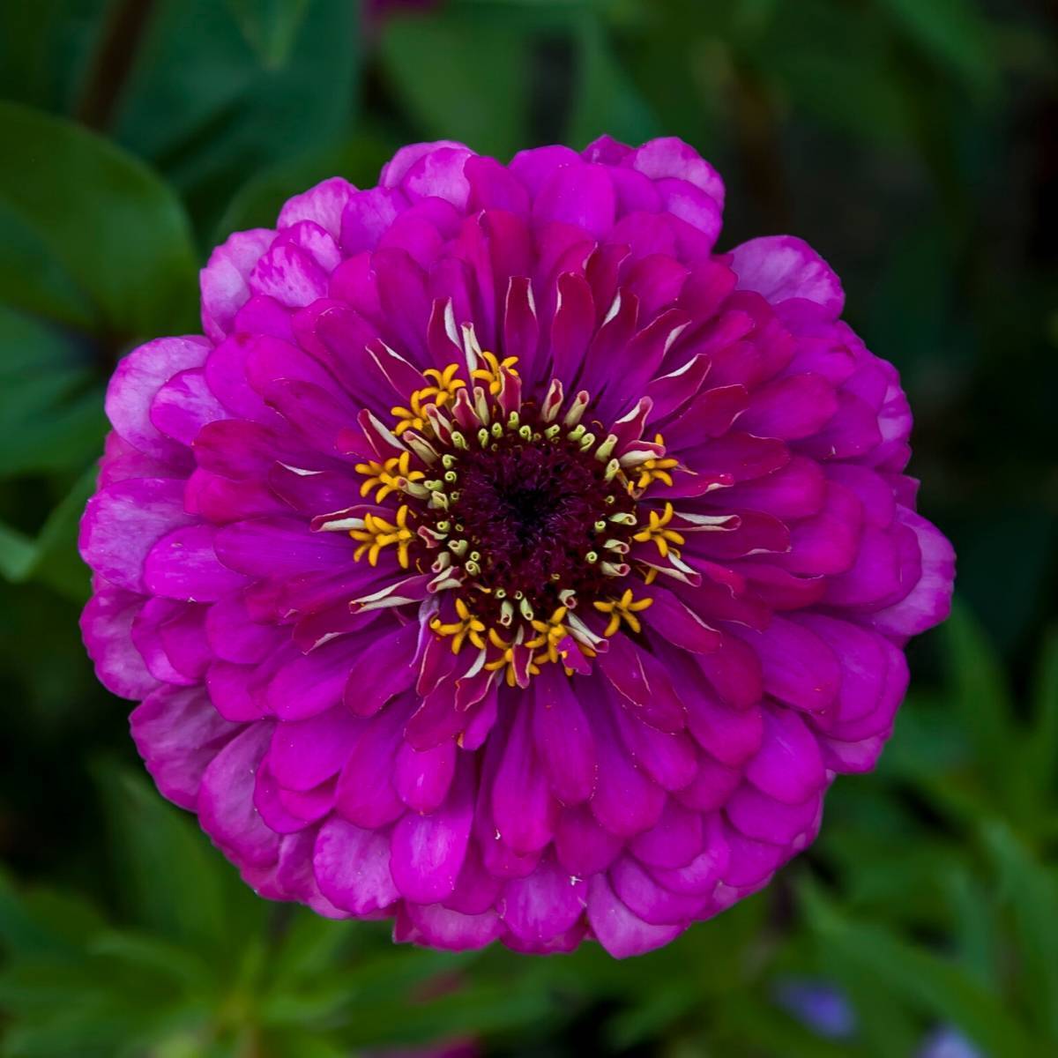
Could you estimate how far the magenta petal seen at (522, 792) is from the camera? -> 21.4 cm.
To pick up the purple zinnia bloom seen at (512, 550), how wide is it across? -> 8.8 cm.
Can the hand, opened 2.4 cm, get around the flower center seen at (513, 515)? -> No.
What does the magenta petal seen at (522, 792) measure across? -> 0.6 cm.
what is distance of the flower center seen at (513, 515) to the camera -> 23.2 cm.
